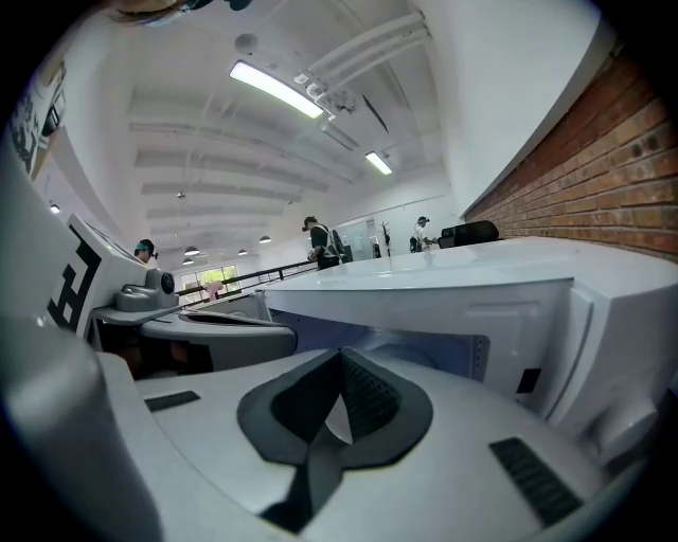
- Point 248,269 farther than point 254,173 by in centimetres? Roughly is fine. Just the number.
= 192
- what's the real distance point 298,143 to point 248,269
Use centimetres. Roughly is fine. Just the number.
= 425
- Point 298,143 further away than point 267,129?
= yes
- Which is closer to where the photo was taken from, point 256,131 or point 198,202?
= point 256,131
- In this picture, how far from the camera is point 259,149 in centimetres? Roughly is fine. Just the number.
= 241
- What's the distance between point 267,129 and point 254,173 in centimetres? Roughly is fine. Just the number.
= 139
